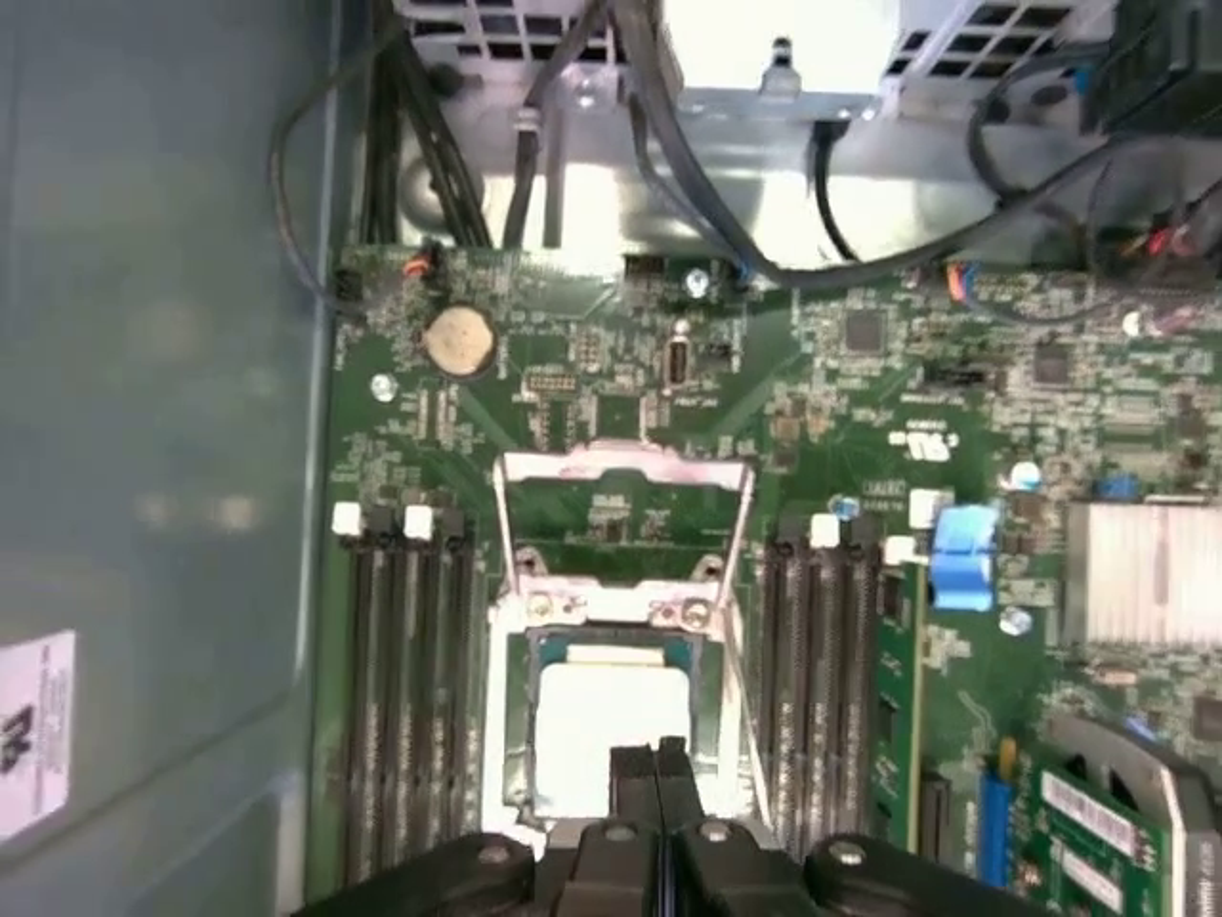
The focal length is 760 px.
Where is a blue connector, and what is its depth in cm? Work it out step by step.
Location: (965, 533)
Endpoints: (960, 609), (967, 504)
Span in pixels = sqrt((967 - 960)^2 + (609 - 504)^2) = 105 px
Physical span: about 3.1 cm
Distance = focal length * physical span / span in pixels = 760 * 3.1 / 105 = 22.4 cm
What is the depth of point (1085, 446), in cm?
22.9
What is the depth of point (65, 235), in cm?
12.5
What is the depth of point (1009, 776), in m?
0.216
